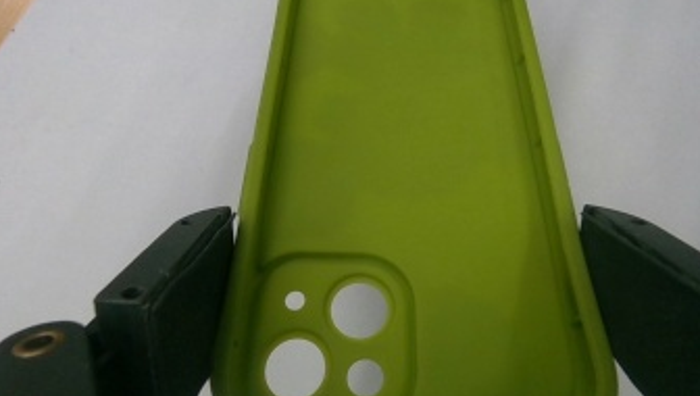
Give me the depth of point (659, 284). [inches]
2.6 inches.
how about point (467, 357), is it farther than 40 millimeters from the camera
Yep.
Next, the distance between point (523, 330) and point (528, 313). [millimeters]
3 millimeters.
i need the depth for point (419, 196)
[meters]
0.097 meters.
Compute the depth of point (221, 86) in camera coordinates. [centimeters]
24.4 centimeters.
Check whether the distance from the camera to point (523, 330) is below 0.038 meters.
Nope.
